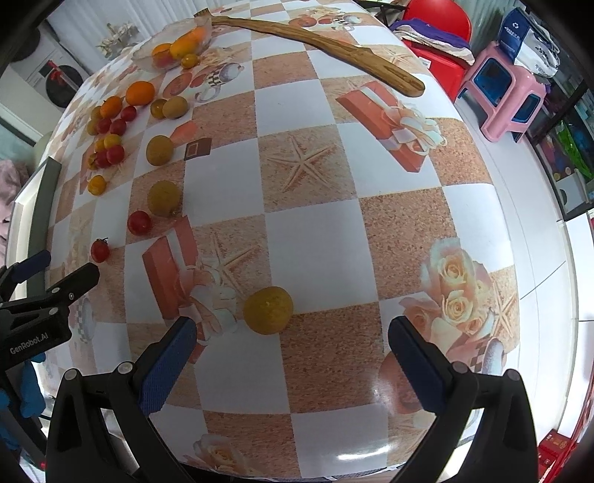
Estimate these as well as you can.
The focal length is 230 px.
estimated depth of point [429, 352] = 7 cm
estimated depth of point [137, 221] = 14 cm
point [366, 303] distance from lens = 13 cm
real distance point [366, 303] to point [284, 139] = 13 cm
distance from camera to point [374, 202] = 14 cm
distance from point [375, 394] to point [137, 221] = 20 cm
